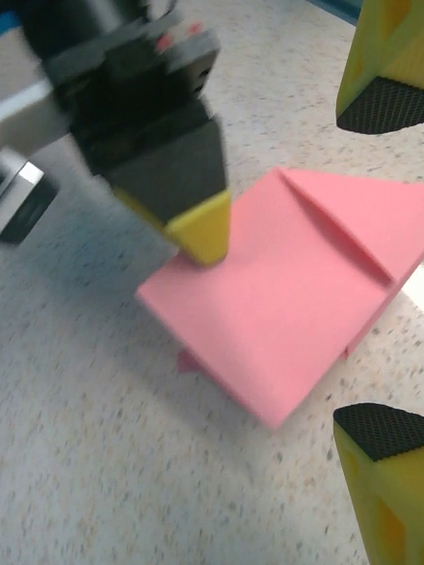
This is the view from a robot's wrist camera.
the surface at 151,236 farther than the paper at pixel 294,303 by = 0.088 m
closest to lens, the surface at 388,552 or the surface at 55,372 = the surface at 388,552
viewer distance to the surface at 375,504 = 0.069 m
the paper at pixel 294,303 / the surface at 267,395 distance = 0.049 m
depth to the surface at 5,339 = 0.272 m
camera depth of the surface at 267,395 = 0.183 m
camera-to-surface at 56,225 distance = 0.308 m
